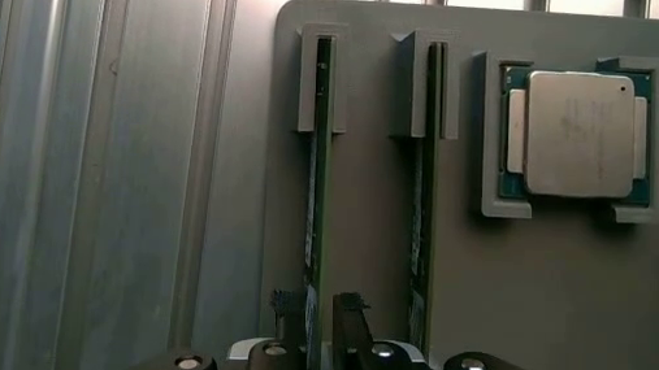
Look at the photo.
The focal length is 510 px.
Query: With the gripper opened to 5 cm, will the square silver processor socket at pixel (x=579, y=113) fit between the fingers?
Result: Yes.
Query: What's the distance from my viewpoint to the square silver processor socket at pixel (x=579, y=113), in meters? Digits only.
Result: 0.173
